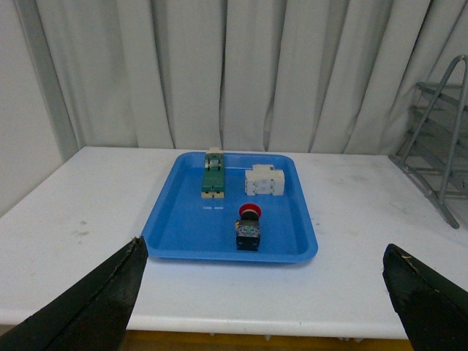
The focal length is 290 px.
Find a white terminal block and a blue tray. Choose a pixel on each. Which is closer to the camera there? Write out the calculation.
White terminal block: at (264, 179), depth ≈ 57.5 cm
Blue tray: at (189, 227), depth ≈ 50.4 cm
Depths: 50.4 < 57.5
Closer: blue tray
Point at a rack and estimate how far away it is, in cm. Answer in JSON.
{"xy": [433, 157], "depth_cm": 59.1}
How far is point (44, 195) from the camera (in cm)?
58.3
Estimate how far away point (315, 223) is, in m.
0.518
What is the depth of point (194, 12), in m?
0.553
